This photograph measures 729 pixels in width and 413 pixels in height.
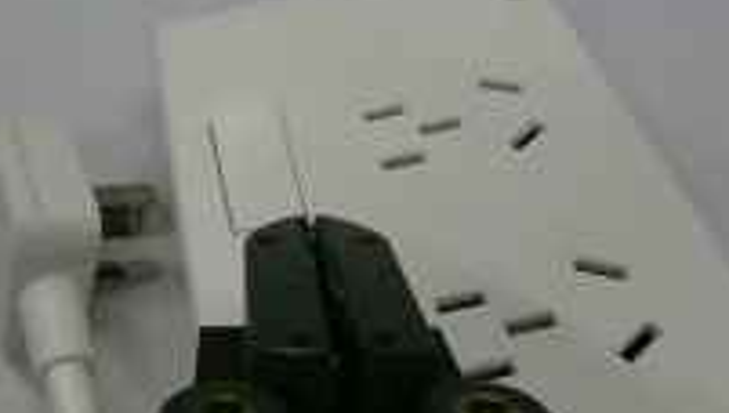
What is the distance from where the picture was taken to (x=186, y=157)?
0.15m

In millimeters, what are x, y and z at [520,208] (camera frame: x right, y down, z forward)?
(26, 0, 140)

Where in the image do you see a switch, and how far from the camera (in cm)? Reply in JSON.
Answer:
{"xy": [252, 168], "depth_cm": 14.5}

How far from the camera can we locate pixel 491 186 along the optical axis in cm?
14.3

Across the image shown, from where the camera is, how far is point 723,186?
175 millimetres

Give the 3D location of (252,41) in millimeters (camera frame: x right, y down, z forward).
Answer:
(-25, -35, 169)

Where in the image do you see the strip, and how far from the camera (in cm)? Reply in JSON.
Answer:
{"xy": [487, 161], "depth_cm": 14.6}

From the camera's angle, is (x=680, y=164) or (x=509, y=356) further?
(x=680, y=164)

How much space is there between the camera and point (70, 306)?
12.8 centimetres

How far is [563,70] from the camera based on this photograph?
0.525 feet

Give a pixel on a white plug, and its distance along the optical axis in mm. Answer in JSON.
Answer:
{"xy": [34, 222], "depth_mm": 126}

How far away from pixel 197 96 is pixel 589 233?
0.08m

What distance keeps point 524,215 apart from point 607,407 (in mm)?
35

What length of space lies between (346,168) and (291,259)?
5.3cm

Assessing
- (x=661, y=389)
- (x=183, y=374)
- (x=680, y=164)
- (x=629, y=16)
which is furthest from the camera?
(x=629, y=16)

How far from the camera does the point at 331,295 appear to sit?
0.09 meters

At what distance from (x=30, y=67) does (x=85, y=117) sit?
1.09 inches

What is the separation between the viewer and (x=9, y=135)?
0.14 metres

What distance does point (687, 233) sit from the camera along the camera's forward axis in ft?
0.45

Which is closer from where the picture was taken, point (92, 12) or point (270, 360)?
point (270, 360)
